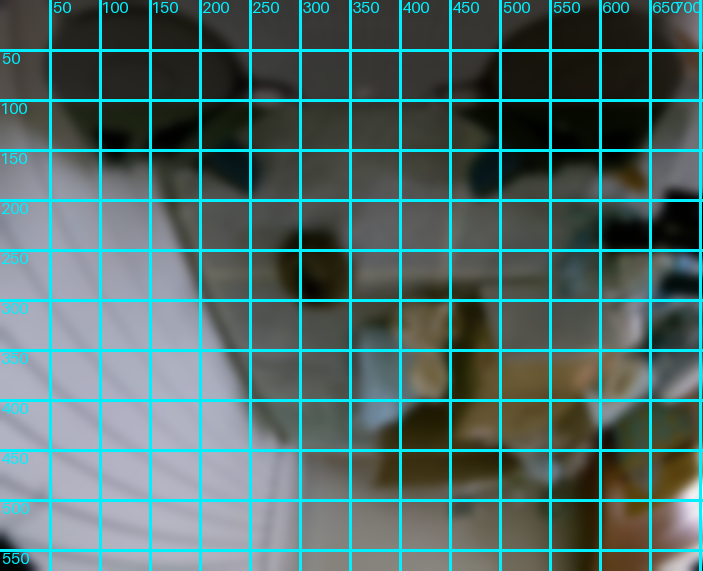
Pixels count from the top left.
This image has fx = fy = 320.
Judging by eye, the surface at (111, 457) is 4.2 in from the camera.
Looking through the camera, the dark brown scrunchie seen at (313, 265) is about 6.5 in away.
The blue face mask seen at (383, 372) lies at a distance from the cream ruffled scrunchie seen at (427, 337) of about 2.3 in.
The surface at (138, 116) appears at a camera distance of 2.1 in.
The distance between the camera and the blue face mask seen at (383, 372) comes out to 8.4 in.
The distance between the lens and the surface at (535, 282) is 7.5 in.
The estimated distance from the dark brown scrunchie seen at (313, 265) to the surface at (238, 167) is 2.6 in.
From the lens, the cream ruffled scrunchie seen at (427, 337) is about 6.7 in away.
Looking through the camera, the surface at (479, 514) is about 28.2 in away.
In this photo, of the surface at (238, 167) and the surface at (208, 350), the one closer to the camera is the surface at (238, 167).
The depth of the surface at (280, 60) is 1.8 in.
